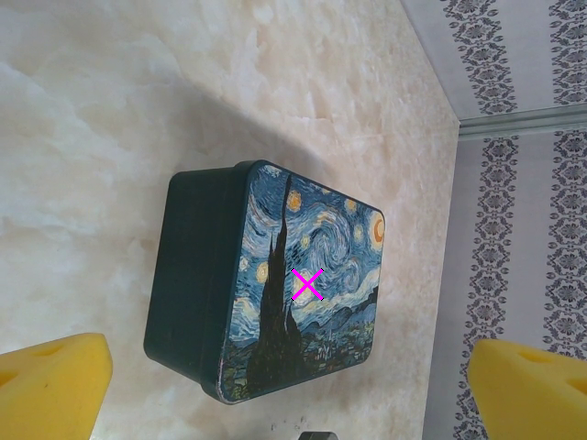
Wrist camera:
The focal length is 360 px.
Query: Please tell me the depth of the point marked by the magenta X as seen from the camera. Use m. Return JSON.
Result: {"result_m": 0.230}
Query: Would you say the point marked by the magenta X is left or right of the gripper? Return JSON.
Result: {"result": "right"}
